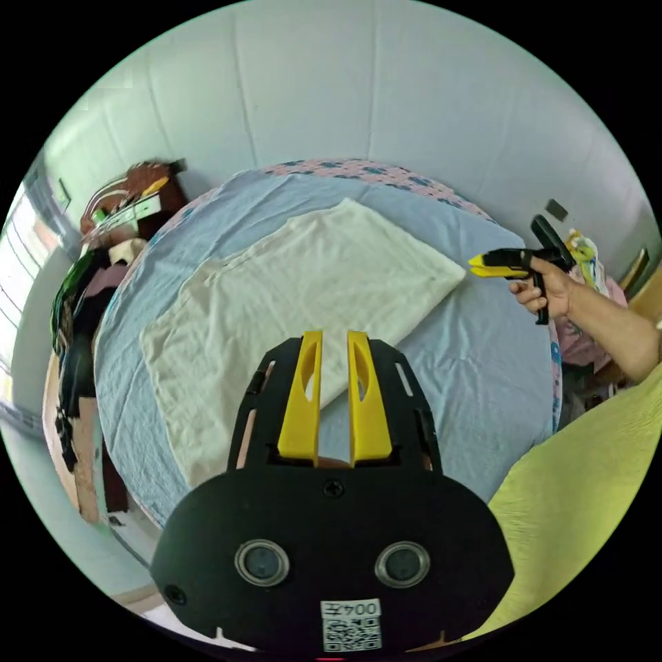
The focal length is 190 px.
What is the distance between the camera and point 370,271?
It's roughly 43.5 cm from the lens.
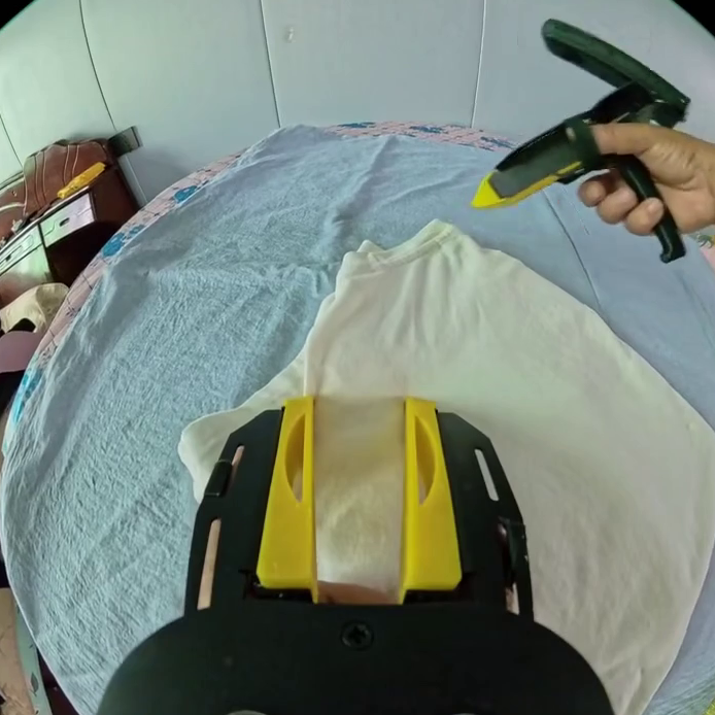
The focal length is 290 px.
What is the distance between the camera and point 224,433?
It's roughly 17.7 cm from the lens.
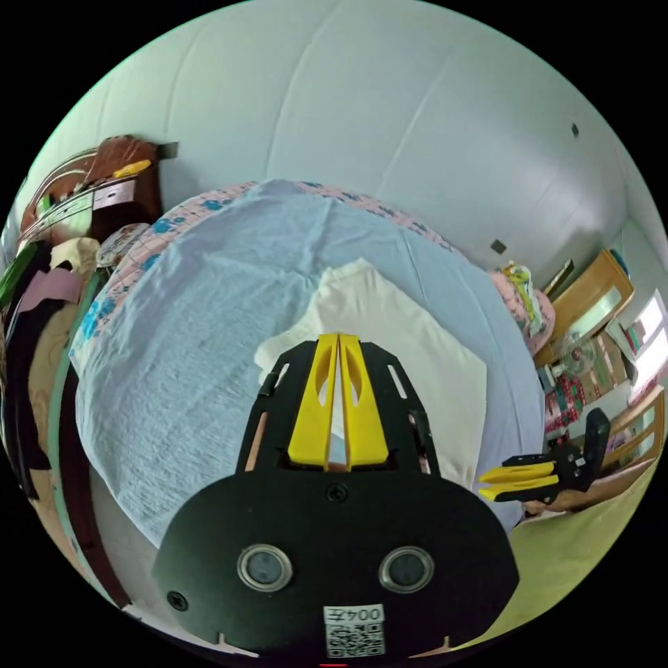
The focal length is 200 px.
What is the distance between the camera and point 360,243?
It's roughly 59.8 cm from the lens.
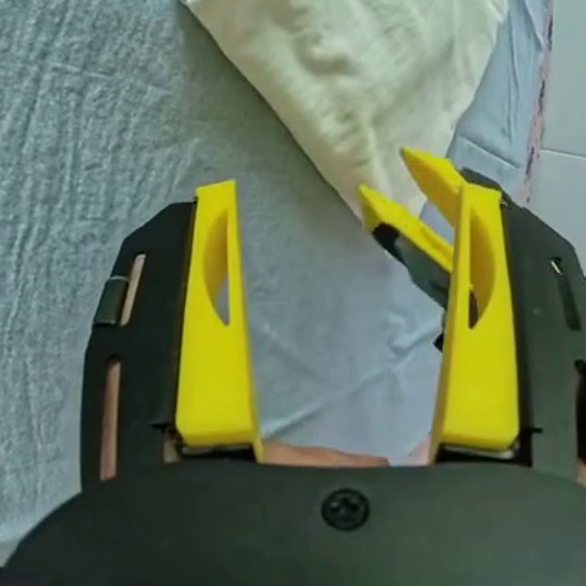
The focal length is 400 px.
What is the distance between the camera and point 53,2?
It's roughly 12.8 cm from the lens.
